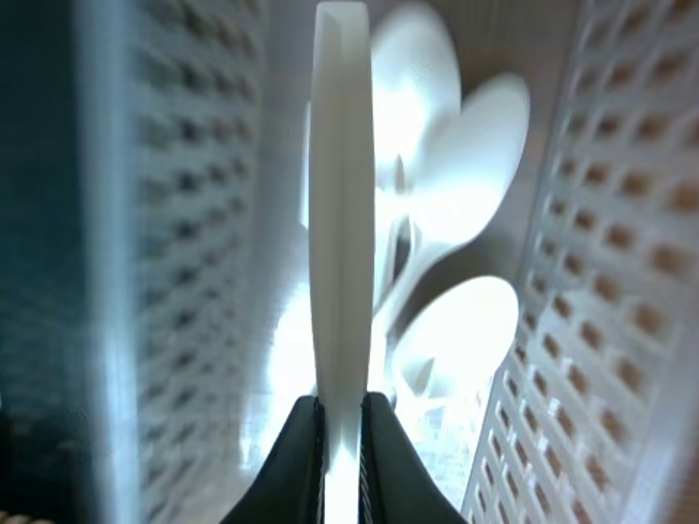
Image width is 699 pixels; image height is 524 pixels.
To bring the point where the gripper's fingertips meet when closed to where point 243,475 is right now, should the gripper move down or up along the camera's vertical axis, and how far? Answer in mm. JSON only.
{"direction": "down", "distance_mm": 68}

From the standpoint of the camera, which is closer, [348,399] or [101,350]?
[348,399]

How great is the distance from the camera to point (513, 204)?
0.597 ft

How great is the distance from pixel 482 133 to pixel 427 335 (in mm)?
79

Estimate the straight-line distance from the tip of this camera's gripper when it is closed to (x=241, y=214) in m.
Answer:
0.11

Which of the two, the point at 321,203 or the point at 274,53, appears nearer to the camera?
the point at 321,203

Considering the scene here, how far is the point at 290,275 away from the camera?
19.2 centimetres

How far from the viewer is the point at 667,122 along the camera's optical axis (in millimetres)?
170

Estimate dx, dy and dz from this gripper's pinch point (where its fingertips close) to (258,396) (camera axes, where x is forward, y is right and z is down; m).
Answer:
(0.116, -0.037, 0.026)

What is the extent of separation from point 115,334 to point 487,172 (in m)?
0.17

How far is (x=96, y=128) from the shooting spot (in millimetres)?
178

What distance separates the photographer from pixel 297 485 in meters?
0.06

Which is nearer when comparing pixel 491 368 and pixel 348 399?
pixel 348 399

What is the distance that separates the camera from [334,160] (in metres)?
0.08

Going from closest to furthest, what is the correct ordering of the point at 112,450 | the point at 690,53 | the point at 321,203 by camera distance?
the point at 321,203, the point at 690,53, the point at 112,450

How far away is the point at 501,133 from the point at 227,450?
7.16 inches

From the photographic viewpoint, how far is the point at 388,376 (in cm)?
19.7

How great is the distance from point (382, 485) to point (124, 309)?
172 mm

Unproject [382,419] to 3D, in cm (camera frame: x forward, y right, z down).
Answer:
(8.1, 0.6, 2.7)

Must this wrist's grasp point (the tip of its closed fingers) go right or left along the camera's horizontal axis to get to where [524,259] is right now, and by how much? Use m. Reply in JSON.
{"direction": "right", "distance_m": 0.072}

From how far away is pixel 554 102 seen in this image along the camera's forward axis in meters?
0.17

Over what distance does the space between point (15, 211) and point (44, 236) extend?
0.01m

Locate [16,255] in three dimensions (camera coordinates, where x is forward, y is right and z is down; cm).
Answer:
(19.4, -14.1, -0.3)

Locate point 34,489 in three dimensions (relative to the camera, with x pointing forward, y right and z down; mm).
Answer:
(232, -160, 116)

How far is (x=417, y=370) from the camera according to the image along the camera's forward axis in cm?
19.4

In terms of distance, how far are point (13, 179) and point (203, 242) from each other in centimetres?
8.1

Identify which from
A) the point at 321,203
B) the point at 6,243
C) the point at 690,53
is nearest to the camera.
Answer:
the point at 321,203
